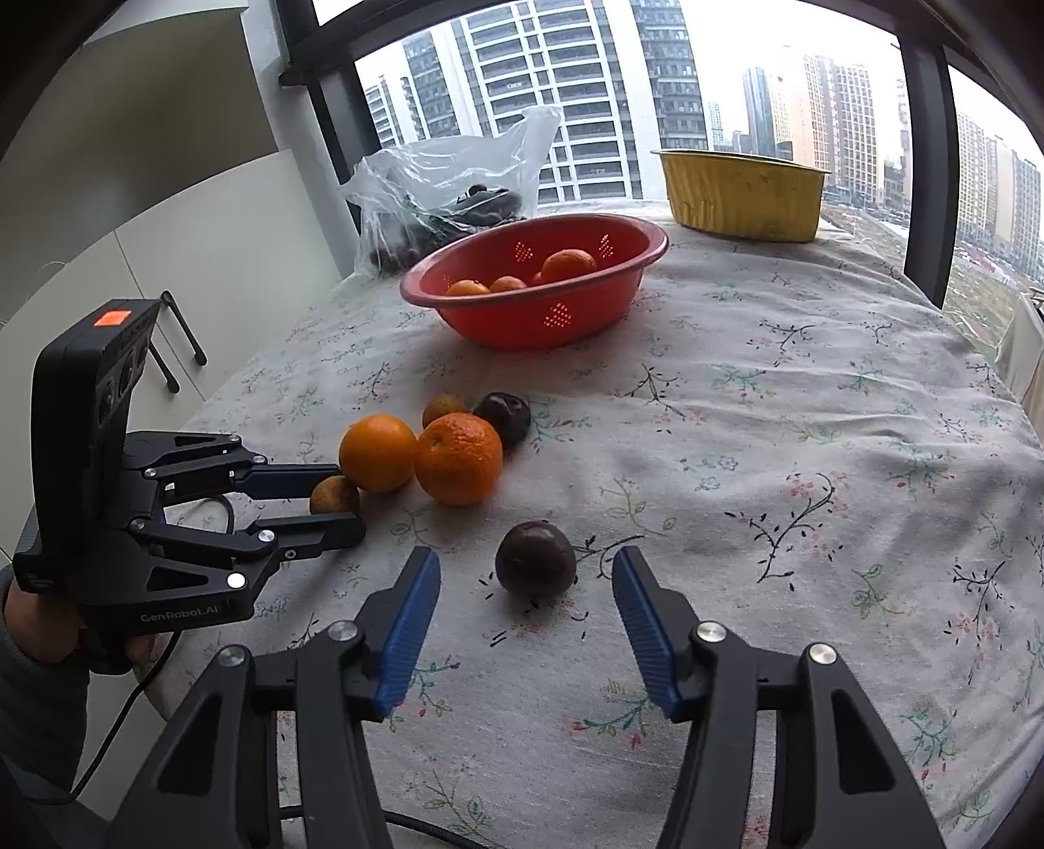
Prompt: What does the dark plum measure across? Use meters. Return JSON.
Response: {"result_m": 0.028}

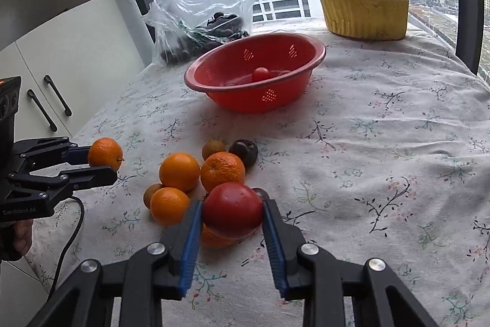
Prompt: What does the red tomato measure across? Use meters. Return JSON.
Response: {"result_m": 0.031}

